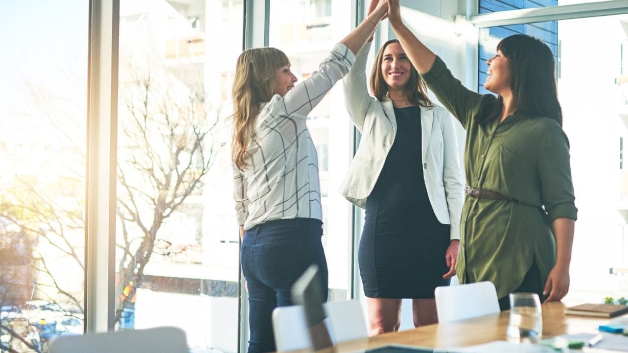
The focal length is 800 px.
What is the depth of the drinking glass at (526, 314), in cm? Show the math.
Edge pixels: (524, 292), (524, 342)
Actual size ≈ 11.1 cm
Size in pixels = 342 − 292 = 50 px
Distance = focal length × actual size ÷ size in pixels = 800 × 11.1 ÷ 50 = 177.6 cm
